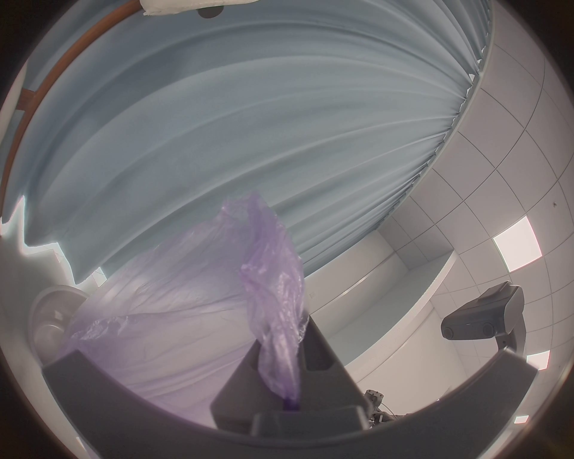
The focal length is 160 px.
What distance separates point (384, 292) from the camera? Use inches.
94.4 in, roughly.
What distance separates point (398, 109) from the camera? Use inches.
17.8 in, roughly.
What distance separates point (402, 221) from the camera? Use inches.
85.4 in, roughly.
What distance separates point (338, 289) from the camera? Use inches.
98.5 in, roughly.
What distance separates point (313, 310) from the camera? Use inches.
93.5 in, roughly.
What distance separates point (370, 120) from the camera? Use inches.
16.8 in, roughly.
